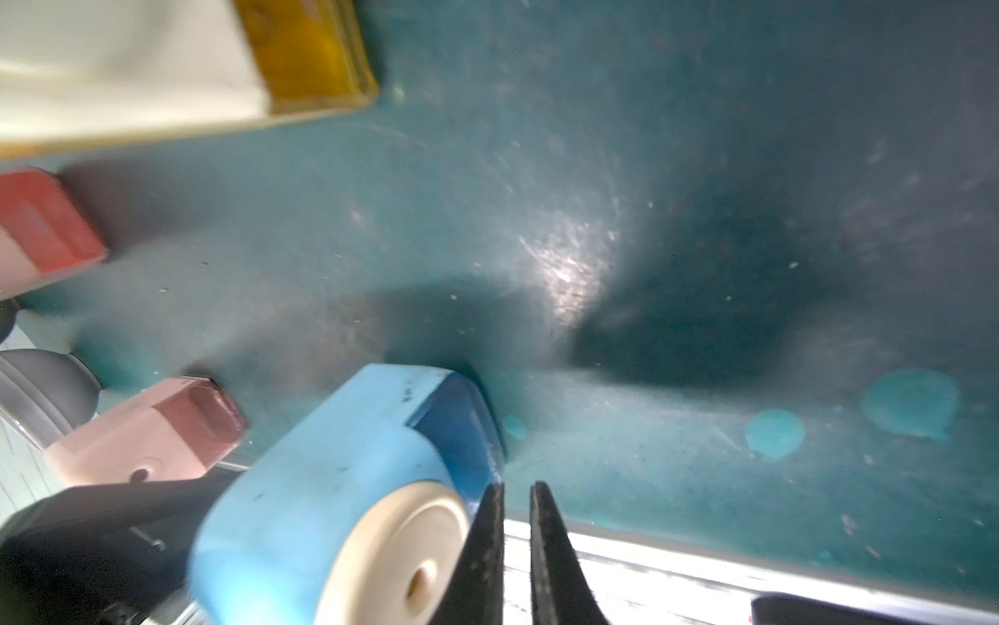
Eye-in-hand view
Which way is the blue toy car @ (459, 427) from the gripper, left or right?
=> left
How much more forward travel do the fingers need to be level with the blue toy car @ (459, 427) (inches)? Digits only.
=> 1.2
